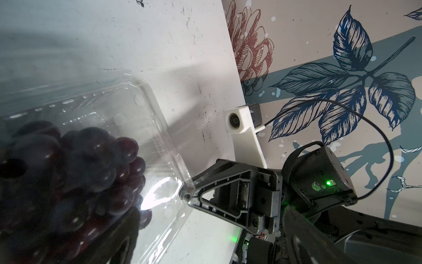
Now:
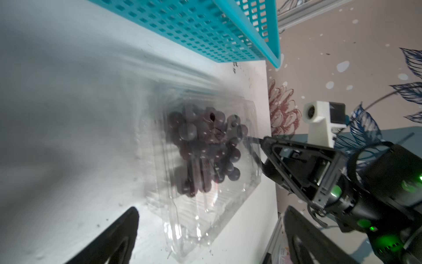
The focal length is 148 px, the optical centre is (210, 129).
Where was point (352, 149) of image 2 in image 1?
[335, 77]
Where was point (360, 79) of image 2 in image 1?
out of view
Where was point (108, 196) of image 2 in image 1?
out of view
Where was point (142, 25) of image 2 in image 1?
out of view
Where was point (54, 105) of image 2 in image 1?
out of view
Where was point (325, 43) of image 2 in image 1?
out of view
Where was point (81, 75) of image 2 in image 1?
out of view
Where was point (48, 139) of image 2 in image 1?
out of view
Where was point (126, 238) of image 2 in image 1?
on the gripper
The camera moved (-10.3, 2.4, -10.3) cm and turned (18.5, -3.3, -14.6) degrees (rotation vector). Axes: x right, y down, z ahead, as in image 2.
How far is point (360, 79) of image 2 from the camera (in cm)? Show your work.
In image 1: out of view, so can't triangulate
Estimated depth ≈ 45.7 cm
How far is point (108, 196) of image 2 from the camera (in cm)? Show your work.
In image 1: out of view, so can't triangulate
Estimated depth ≈ 12.6 cm
